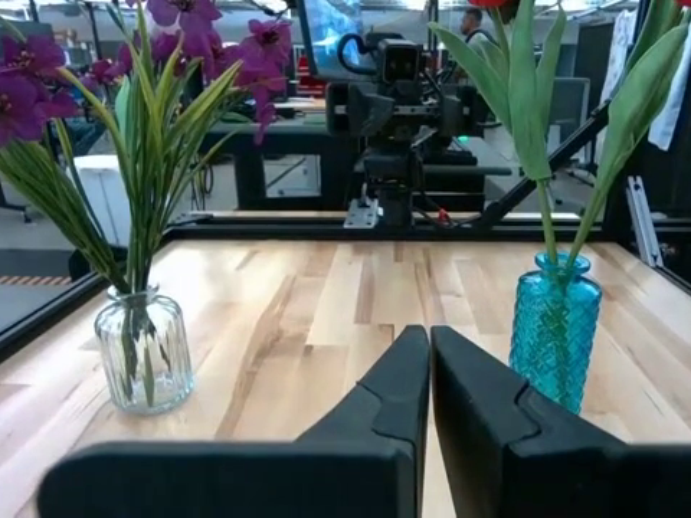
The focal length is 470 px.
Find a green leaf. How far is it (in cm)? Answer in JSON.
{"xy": [493, 87], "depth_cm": 26.3}
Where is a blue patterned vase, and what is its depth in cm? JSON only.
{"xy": [557, 308], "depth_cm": 29.5}
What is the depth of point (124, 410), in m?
0.348
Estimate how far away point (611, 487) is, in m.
0.036
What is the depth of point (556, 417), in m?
0.064
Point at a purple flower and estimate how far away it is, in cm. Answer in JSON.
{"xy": [0, 94], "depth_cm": 20.8}
